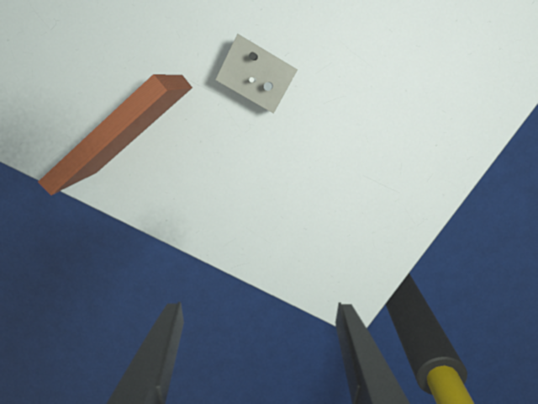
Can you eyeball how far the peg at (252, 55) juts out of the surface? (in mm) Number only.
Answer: 27
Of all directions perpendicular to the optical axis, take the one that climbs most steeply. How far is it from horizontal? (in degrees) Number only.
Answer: 19
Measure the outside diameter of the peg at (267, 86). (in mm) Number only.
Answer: 10
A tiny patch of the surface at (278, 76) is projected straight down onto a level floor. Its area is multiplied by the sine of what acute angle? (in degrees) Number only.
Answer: 90
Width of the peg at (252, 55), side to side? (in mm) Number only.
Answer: 9
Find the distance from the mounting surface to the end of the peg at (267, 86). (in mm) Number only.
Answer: 29
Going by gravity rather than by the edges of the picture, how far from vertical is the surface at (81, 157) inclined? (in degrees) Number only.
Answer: 90
